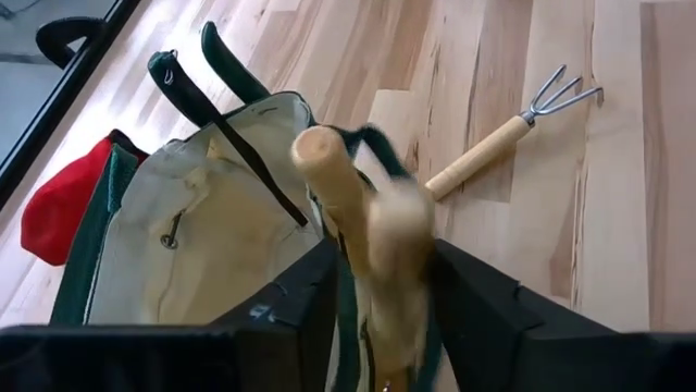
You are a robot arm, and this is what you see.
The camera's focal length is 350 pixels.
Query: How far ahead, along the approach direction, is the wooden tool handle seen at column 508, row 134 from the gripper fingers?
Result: Approx. 18.2 centimetres.
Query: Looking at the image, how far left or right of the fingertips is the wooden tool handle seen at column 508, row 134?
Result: Right 11.4 centimetres.
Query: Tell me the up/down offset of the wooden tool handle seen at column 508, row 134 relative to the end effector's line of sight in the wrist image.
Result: Up 0.9 centimetres.
